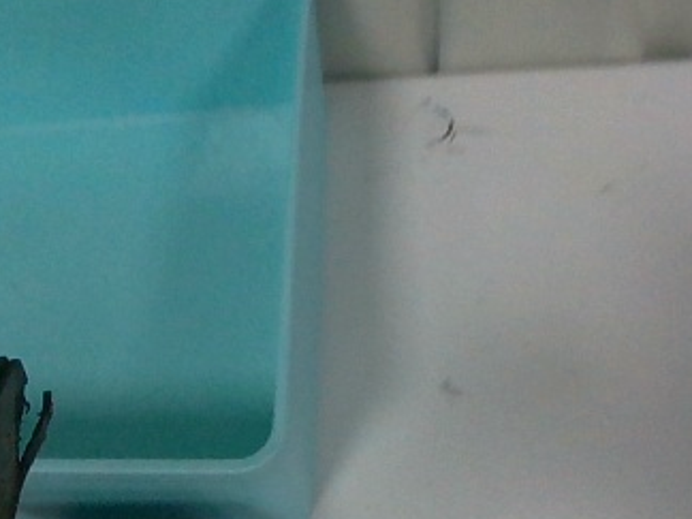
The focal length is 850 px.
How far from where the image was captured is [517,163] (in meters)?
0.43

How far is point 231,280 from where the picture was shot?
1.349 feet

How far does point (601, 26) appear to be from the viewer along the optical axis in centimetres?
42.9

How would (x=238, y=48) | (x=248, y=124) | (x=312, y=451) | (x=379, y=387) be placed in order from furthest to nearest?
(x=248, y=124) > (x=238, y=48) > (x=379, y=387) > (x=312, y=451)

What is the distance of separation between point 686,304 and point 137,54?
0.28 metres

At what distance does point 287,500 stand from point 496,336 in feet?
0.43

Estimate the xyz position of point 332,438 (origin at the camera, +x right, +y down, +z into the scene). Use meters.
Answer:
(-0.007, 0.075, 0.370)

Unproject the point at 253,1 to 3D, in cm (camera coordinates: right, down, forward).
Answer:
(-4.4, -12.3, 39.4)

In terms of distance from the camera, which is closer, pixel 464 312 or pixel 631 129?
pixel 464 312

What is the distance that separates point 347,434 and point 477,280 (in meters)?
0.09

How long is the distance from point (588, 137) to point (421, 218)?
9.7 cm

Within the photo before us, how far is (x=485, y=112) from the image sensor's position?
0.45 meters

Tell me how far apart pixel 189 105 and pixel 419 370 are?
0.19m

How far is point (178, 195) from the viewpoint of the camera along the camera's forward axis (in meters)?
0.44

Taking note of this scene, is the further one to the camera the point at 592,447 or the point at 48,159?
the point at 48,159

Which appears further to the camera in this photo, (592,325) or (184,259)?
(184,259)

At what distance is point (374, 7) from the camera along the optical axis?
1.375 feet

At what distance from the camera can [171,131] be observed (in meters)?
0.47

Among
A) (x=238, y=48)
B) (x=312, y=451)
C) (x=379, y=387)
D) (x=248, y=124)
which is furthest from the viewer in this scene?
(x=248, y=124)

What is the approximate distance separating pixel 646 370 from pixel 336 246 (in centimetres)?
14.7

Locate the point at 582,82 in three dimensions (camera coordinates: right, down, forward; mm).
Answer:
(125, -95, 459)

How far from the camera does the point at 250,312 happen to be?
40.1 centimetres

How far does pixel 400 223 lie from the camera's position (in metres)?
0.42
